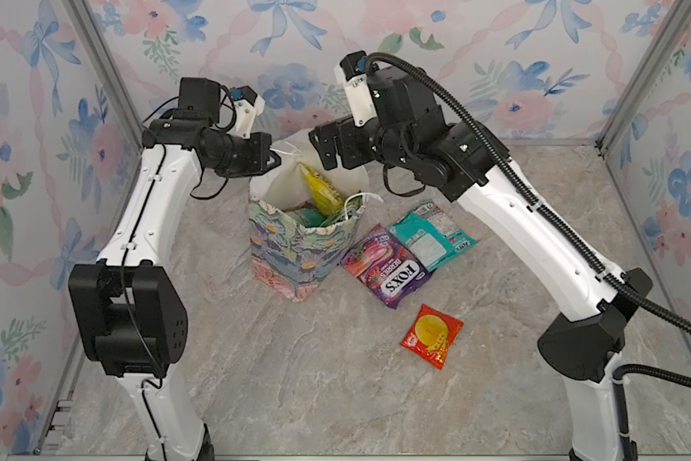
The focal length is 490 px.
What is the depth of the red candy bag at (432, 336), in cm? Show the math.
Actual size: about 9.4 cm
Edges: (421, 358), (443, 313)
Size in the image = sqrt((443 - 421)^2 + (358 - 313)^2) = 50 px
Distance = focal length * actual size / size in the image = 490 * 9.4 / 50 = 92.1 cm
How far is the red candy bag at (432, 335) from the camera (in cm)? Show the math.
Actual size: about 8.7 cm
Edges: (410, 324), (453, 346)
Size in the image = sqrt((453 - 410)^2 + (346 - 324)^2) = 48 px
Distance = focal length * actual size / size in the image = 490 * 8.7 / 48 = 88.8 cm
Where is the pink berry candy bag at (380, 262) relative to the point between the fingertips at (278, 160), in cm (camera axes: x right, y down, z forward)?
19.2, 19.8, 10.6
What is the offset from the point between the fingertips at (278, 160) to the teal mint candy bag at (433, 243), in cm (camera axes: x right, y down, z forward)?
30.2, 16.3, 13.4
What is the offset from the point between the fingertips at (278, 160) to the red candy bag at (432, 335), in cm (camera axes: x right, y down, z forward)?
28.1, 32.2, 2.3
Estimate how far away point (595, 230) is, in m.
1.069
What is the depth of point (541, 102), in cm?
118.6
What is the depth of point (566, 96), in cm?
116.7
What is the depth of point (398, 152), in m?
0.584
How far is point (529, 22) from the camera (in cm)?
102.4
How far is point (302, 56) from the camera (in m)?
1.085
